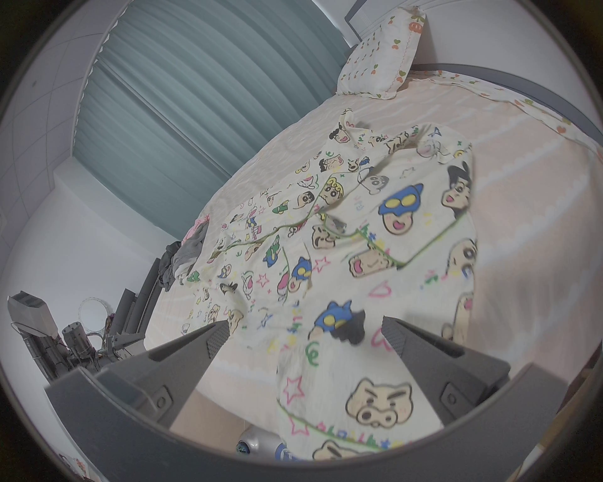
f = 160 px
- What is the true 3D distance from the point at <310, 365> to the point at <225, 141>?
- 180.3cm
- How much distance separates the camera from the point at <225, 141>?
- 135.8cm
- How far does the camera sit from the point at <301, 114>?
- 121.1cm
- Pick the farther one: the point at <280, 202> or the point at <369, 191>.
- the point at <280, 202>
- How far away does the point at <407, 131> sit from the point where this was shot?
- 18.4cm
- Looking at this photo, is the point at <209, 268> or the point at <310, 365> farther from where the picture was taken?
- the point at <209, 268>
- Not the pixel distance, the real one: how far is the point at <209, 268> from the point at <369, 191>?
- 39.6cm
